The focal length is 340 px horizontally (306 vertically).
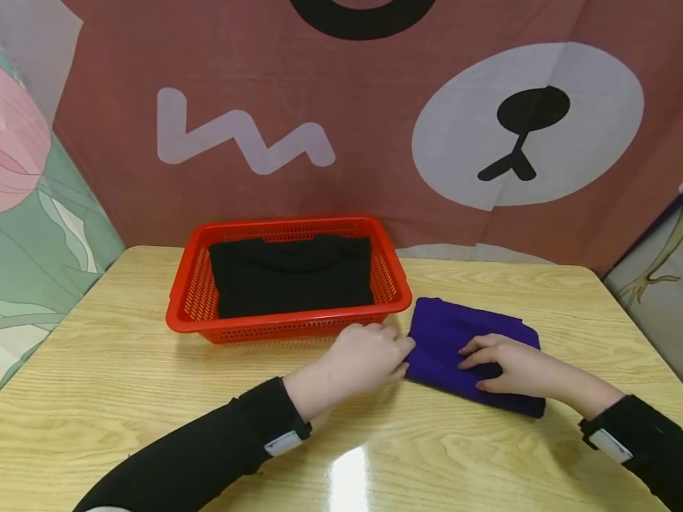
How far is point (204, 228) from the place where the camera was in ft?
2.01

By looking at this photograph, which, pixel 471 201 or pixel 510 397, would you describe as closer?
pixel 510 397

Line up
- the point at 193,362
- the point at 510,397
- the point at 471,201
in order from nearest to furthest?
1. the point at 510,397
2. the point at 193,362
3. the point at 471,201

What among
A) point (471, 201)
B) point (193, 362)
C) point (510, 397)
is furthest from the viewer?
point (471, 201)

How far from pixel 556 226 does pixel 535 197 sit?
9.5cm

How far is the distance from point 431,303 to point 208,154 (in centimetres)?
47.3

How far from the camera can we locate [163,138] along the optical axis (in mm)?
545

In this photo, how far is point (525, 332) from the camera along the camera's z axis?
0.56 metres

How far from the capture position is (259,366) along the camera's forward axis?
0.51m

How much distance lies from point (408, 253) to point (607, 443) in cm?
46.1

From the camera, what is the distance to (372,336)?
0.40m

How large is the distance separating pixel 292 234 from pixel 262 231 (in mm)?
57

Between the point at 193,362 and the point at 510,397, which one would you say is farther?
the point at 193,362

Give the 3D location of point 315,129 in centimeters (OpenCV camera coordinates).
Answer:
(-4.1, -22.0, 53.0)

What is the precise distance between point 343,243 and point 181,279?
0.29 m

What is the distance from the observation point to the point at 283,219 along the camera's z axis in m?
0.64

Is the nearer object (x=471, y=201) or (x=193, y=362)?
(x=193, y=362)

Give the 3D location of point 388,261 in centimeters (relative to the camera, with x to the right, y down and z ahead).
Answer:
(7.9, 1.1, 55.9)

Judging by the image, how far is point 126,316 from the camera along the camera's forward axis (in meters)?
0.59

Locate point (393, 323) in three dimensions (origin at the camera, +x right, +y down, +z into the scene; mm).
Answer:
(90, 130, 579)

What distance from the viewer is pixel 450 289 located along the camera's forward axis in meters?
0.65

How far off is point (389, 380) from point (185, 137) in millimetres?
506

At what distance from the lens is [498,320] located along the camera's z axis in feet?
1.90
